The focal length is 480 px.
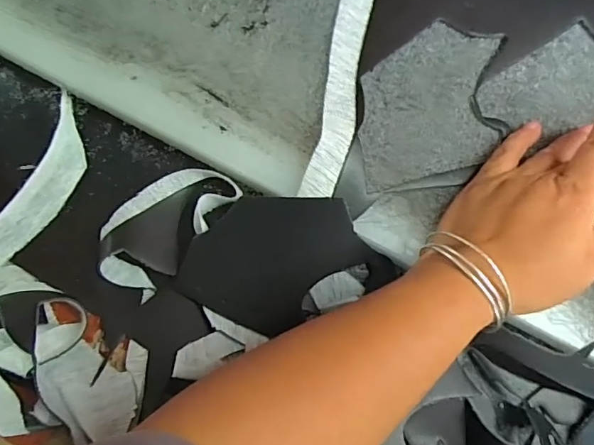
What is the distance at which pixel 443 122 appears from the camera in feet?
1.149

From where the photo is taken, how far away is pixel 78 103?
37.4cm

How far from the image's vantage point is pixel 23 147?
371mm

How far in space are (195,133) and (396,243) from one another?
163mm

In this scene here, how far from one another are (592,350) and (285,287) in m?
0.207

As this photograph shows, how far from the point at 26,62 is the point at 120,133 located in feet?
0.281

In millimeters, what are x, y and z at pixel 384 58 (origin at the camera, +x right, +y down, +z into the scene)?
(63, -120, 353)

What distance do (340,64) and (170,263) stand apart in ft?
0.629

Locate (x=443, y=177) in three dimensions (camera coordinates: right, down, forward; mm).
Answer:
(103, -32, 345)

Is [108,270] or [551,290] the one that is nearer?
[551,290]

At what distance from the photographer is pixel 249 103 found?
34.7 centimetres

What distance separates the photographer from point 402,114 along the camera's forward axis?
35.0 cm

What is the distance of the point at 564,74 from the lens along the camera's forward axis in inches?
14.05

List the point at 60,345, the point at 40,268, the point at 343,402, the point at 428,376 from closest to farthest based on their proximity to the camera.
1. the point at 343,402
2. the point at 428,376
3. the point at 60,345
4. the point at 40,268

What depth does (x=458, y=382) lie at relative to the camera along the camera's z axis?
1.129ft

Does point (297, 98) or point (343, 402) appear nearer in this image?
point (343, 402)

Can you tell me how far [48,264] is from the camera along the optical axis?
0.341 metres

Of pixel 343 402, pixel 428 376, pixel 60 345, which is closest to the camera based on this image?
pixel 343 402

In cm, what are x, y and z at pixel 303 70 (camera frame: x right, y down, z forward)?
(0.5, -11.2, 35.1)

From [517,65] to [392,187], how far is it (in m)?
0.131

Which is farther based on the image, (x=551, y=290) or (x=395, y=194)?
(x=395, y=194)

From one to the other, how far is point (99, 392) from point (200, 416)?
125 mm

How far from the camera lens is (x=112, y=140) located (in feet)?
1.227
